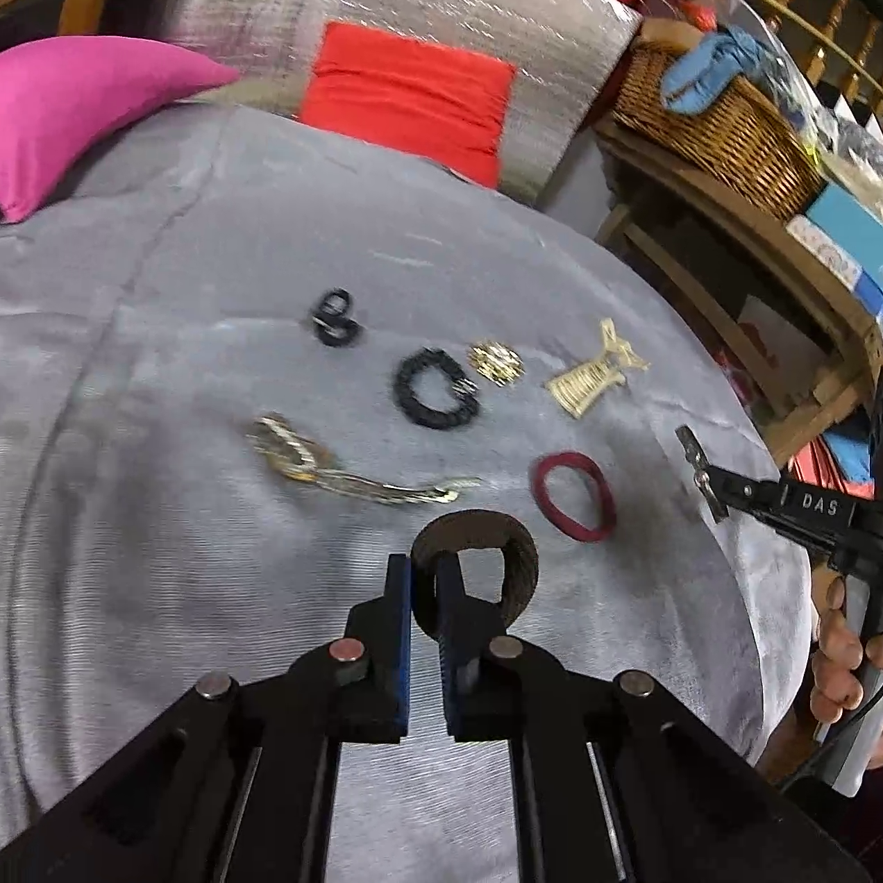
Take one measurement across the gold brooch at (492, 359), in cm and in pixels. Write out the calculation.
Physical size ≈ 4.1 cm
Edges: (471, 346), (520, 377)
Size in pixels = √((520 - 471)² + (377 - 346)²) = 58 px
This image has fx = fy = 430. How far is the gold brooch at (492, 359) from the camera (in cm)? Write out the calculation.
Depth = focal length × physical size / size in pixels = 430 × 4.1 / 58 = 30.4 cm
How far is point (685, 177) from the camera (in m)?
0.53
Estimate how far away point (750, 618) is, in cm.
23.2
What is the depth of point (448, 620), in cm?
8.9
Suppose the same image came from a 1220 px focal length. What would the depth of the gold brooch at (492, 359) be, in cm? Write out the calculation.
Depth = focal length × physical size / size in pixels = 1220 × 4.1 / 58 = 86.2 cm
